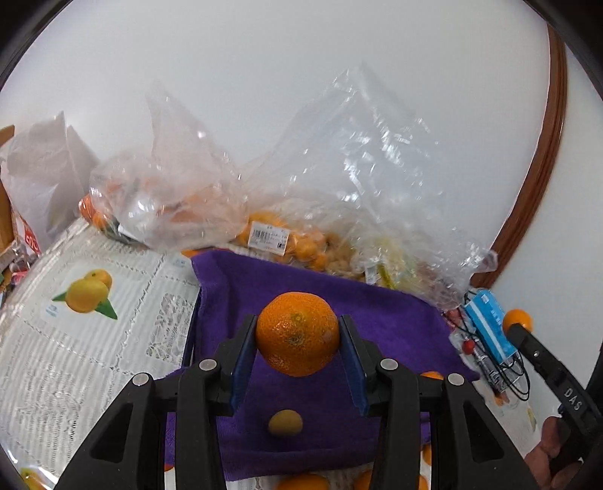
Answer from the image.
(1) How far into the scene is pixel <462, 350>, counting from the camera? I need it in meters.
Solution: 0.317
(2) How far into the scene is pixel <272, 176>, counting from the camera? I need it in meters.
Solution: 0.212
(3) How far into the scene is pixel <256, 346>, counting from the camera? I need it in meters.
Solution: 0.107
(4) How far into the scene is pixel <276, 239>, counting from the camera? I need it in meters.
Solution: 0.324
